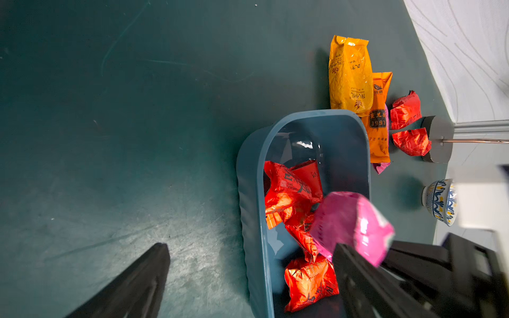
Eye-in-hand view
horizontal and vertical gripper correction for the yellow tea bag at <350, 76>:
right 0.13 m; up 0.07 m
sideways move to the pink tea bag at <349, 222>:
right 0.07 m
the blue storage box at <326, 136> left or right of hand:
right
gripper advance needed to reach the red tea bag at <412, 141>:
0.27 m
left or right from the gripper to the red tea bag at <412, 141>:
right
the pink tea bag at <349, 222> forward separation from fingertips along the approach axis:
0.03 m
